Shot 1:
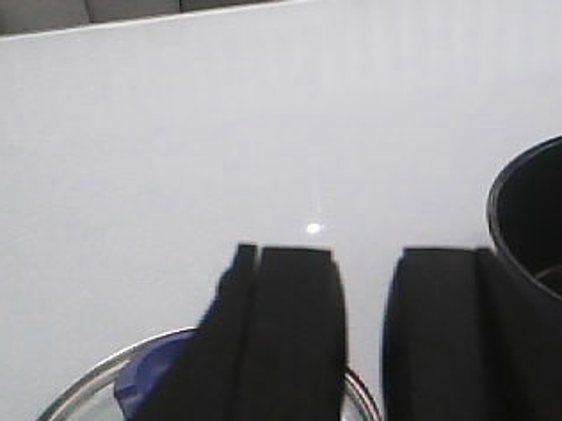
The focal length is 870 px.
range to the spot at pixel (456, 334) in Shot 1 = 4 inches
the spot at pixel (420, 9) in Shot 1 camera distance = 34 inches
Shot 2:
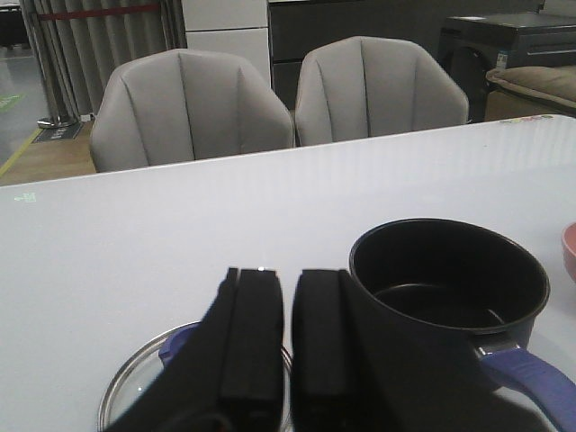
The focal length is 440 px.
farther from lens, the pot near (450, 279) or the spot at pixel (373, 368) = The pot near (450, 279)
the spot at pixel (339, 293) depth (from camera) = 4 inches
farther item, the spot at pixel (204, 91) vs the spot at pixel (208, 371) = The spot at pixel (204, 91)
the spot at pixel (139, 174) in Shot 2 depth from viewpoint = 34 inches
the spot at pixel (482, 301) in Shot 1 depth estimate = 4 inches
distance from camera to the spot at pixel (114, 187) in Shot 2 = 32 inches
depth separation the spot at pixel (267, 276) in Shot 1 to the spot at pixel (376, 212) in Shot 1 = 19 inches
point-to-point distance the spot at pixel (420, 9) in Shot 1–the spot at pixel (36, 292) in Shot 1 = 19 inches
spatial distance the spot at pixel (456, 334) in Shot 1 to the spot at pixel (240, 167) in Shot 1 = 22 inches
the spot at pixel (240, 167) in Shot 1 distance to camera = 25 inches
